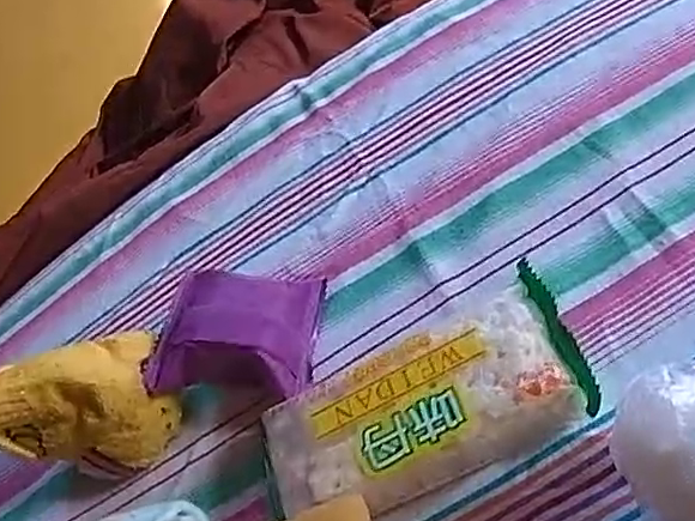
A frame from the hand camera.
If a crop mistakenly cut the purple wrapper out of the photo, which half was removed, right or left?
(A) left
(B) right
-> (A)
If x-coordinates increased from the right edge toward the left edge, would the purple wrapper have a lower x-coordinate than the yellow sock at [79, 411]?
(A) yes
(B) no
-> (A)
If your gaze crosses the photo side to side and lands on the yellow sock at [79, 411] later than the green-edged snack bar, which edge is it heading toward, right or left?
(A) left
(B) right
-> (A)
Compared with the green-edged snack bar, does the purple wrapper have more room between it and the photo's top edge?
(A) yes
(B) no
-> (B)
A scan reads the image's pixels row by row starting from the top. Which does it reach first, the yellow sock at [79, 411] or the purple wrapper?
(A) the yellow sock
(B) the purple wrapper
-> (B)
